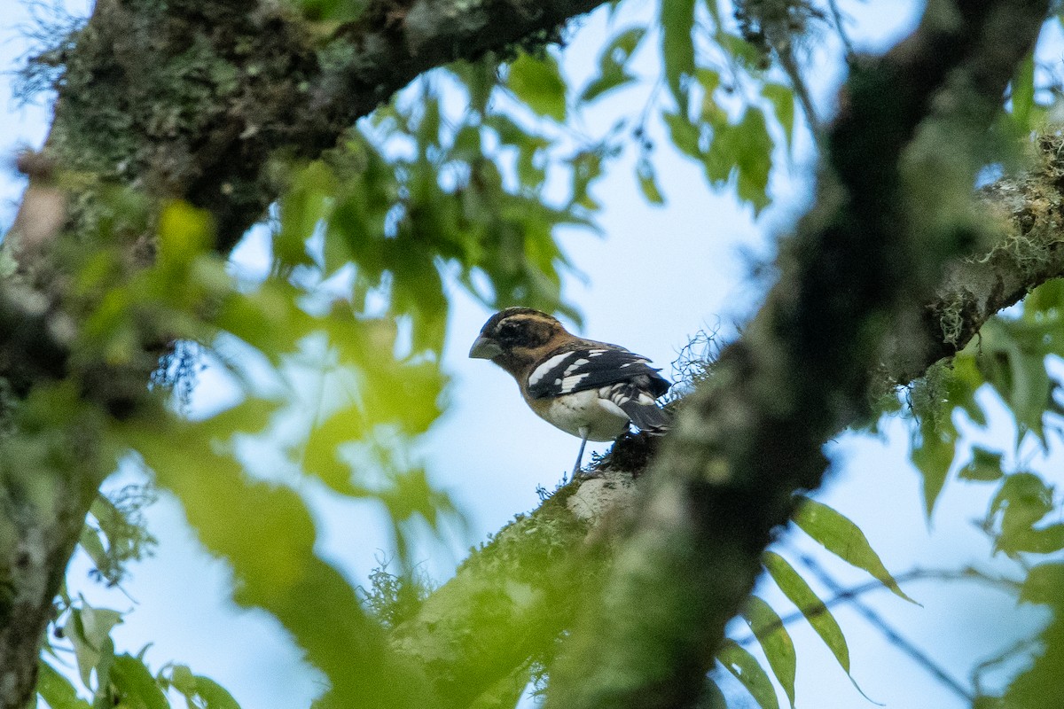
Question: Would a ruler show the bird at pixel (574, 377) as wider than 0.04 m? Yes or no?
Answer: Yes.

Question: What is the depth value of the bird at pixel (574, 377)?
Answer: Around 1.24 m.

